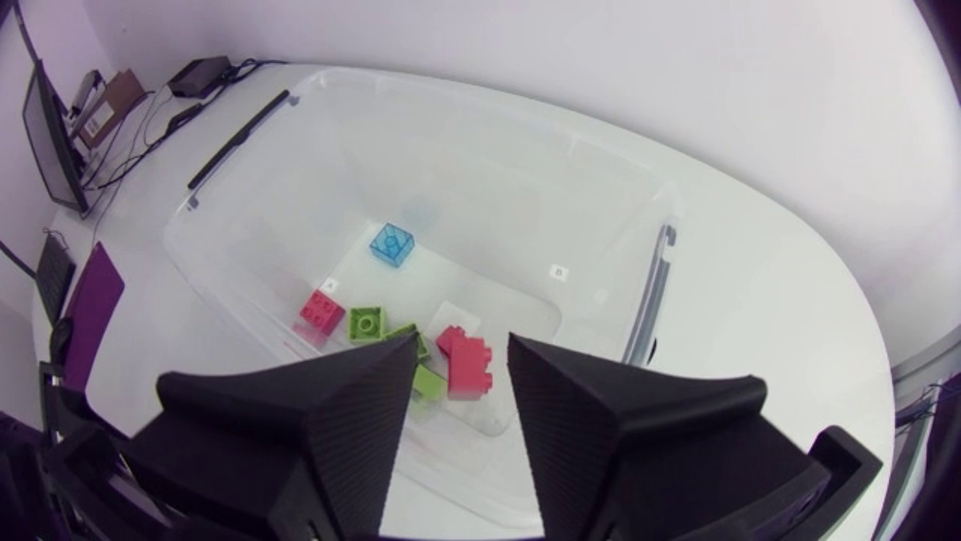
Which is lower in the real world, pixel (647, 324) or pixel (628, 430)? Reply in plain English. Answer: Pixel (647, 324) is lower.
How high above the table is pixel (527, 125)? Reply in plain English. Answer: It's 0.174 m up.
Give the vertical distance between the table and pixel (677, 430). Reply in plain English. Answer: Its height is 0.258 m.
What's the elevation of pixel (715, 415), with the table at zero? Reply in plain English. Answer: It's 0.259 m up.
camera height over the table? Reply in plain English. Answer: The camera is at 0.303 m.
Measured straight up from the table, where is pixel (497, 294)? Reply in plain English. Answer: Its height is 0.000 m.
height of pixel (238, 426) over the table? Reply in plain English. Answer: Its height is 0.262 m.
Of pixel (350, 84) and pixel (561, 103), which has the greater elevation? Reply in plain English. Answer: Pixel (350, 84) is higher.
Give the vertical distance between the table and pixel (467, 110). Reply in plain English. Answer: Its height is 0.171 m.
